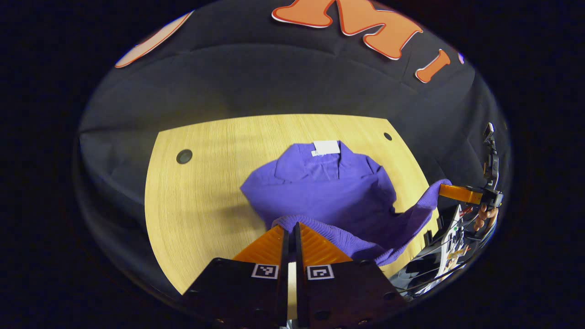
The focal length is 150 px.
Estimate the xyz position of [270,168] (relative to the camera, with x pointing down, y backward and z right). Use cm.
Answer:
(0.6, -38.9, -5.8)

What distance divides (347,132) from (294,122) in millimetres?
216

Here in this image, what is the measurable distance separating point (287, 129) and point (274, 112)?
89 mm

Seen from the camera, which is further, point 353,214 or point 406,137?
point 406,137

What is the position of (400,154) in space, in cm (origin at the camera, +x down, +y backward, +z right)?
(-6.5, -55.3, 50.8)

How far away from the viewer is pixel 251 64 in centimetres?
27.0

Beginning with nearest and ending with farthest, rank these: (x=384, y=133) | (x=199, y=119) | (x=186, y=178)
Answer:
(x=186, y=178) → (x=199, y=119) → (x=384, y=133)

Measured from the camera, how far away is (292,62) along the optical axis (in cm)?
28.8

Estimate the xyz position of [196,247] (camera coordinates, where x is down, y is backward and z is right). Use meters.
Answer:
(0.211, -0.230, -0.220)

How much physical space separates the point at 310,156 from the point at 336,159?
0.092 metres

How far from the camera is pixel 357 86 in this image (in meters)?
0.400

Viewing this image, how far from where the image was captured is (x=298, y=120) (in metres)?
0.514

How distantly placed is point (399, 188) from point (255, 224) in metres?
0.515

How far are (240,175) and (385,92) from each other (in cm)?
64.1

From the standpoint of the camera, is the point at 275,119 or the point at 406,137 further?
the point at 406,137

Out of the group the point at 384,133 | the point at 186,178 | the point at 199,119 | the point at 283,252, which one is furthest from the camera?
the point at 384,133

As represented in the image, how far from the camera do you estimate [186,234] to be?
9.47 inches

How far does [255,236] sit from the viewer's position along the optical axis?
286 mm

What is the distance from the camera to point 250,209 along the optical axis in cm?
32.1

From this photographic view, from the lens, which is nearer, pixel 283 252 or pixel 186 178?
pixel 283 252

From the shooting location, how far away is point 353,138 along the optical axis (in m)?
0.526

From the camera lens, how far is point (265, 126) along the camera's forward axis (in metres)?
0.468

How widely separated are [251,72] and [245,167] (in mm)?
292
